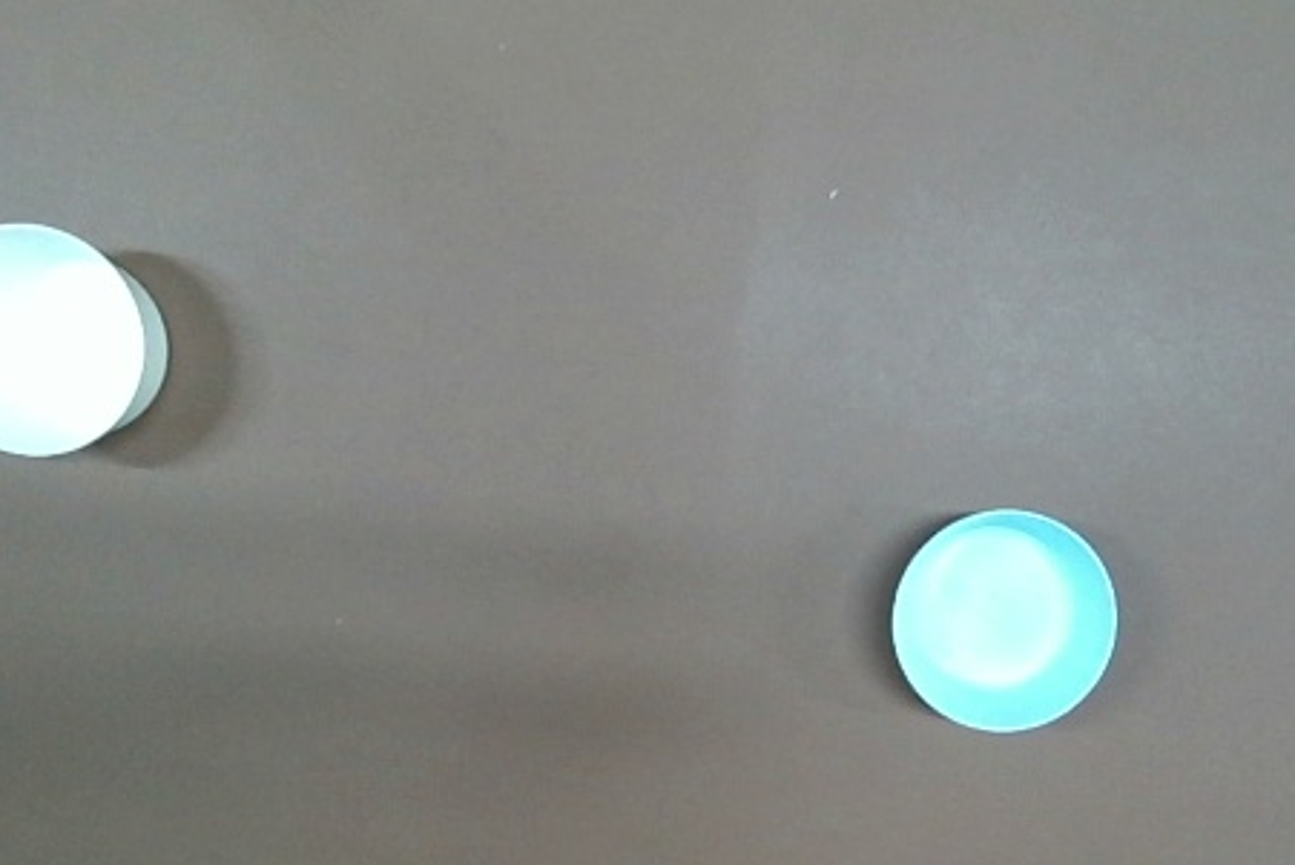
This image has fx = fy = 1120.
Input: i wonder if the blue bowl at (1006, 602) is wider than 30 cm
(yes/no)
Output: No
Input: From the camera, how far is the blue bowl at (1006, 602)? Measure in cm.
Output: About 62.7 cm
